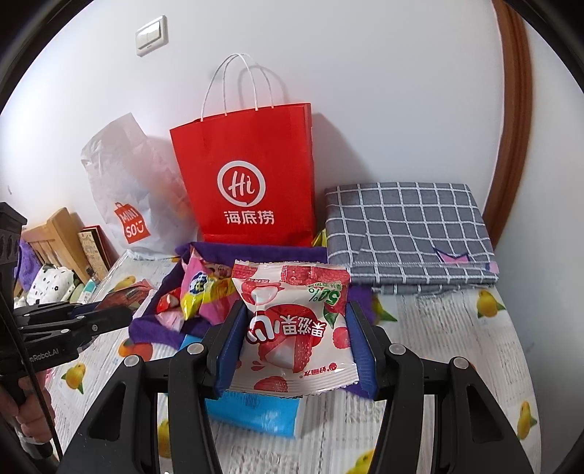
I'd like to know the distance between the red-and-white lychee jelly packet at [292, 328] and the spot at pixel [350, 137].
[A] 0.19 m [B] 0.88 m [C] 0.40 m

C

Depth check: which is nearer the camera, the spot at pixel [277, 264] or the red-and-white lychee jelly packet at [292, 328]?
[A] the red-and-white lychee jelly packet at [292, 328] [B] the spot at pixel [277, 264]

A

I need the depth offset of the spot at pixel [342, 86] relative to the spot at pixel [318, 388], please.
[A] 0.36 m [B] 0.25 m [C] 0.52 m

B

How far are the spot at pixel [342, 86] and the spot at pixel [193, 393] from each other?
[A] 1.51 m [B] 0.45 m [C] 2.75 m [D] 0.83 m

B

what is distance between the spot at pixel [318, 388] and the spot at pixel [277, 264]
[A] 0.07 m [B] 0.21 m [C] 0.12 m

A

